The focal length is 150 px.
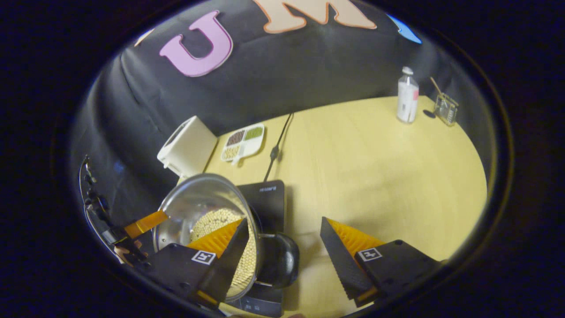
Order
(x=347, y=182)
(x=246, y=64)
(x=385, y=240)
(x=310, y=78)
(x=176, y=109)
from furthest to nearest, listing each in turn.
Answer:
(x=176, y=109) > (x=310, y=78) > (x=246, y=64) > (x=347, y=182) > (x=385, y=240)

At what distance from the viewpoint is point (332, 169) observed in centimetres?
30.5

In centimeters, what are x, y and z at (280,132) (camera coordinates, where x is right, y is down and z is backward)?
(-1.0, -11.5, -46.3)

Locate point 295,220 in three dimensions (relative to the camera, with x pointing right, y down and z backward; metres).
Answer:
(0.026, 0.131, -0.260)

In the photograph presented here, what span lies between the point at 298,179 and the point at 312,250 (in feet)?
0.587

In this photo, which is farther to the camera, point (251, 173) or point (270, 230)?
point (251, 173)

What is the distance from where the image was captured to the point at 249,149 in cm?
43.0

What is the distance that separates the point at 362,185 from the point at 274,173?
0.695ft

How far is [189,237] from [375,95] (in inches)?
30.12

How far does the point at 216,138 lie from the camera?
572mm

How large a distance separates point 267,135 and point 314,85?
0.851 ft

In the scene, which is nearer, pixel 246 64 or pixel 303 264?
pixel 303 264

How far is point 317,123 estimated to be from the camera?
0.427m

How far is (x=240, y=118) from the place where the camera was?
20.87 inches

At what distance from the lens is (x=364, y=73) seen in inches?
13.05

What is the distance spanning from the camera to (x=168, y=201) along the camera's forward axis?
219 millimetres

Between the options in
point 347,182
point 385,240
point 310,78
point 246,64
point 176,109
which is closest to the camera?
point 385,240

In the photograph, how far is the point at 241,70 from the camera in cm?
34.9

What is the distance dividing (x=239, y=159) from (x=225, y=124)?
0.229 m

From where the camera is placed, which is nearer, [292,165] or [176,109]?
[292,165]

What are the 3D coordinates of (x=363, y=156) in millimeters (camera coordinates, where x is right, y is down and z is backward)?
(187, -16, -293)

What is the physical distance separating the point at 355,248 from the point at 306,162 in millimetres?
277

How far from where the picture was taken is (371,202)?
224mm
